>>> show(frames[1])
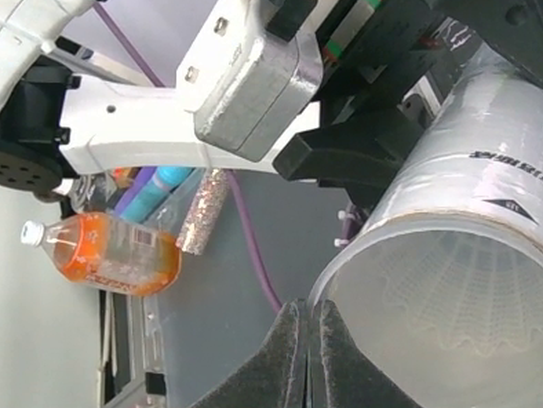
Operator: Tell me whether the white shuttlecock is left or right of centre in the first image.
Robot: right
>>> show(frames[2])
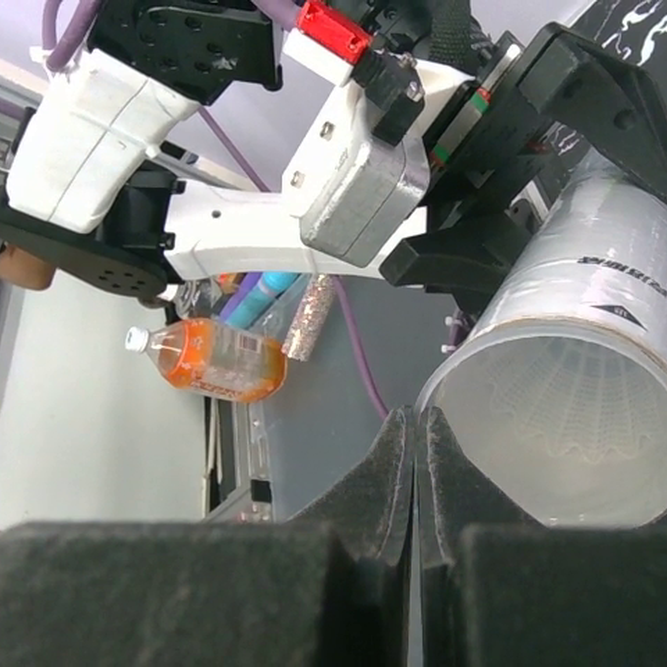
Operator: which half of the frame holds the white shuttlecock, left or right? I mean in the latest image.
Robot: right
